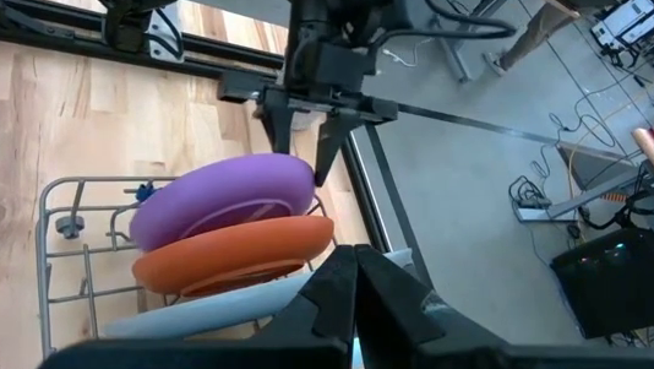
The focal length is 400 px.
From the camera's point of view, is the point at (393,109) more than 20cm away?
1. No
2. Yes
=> 2. Yes
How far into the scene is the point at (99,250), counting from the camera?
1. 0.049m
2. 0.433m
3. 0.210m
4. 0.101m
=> 2. 0.433m
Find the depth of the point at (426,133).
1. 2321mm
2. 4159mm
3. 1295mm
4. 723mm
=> 1. 2321mm
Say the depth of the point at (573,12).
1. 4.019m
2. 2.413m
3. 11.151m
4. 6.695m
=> 2. 2.413m
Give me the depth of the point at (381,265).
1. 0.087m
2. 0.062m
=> 1. 0.087m
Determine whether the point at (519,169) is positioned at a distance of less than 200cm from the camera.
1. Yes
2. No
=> 2. No
